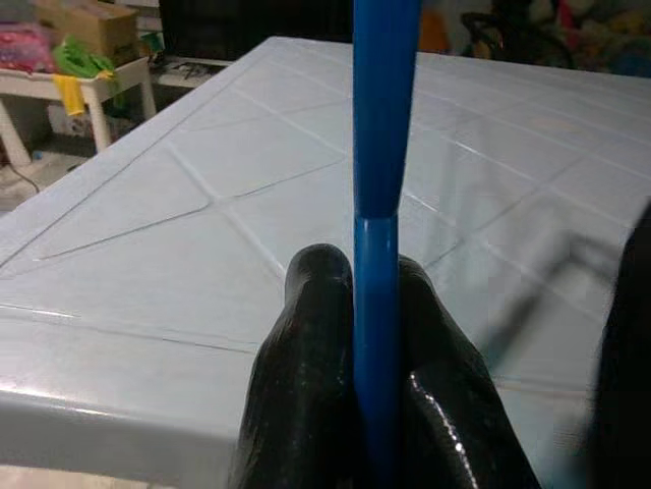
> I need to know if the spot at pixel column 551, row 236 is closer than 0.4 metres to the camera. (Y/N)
Y
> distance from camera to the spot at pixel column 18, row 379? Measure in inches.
4.9 inches
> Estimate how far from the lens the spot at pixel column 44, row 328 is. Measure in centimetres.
14.1 centimetres
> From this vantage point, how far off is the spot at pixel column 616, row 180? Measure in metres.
0.320 metres
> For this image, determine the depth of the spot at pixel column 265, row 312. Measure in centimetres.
16.0 centimetres
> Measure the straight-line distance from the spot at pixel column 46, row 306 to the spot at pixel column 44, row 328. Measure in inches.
0.5 inches
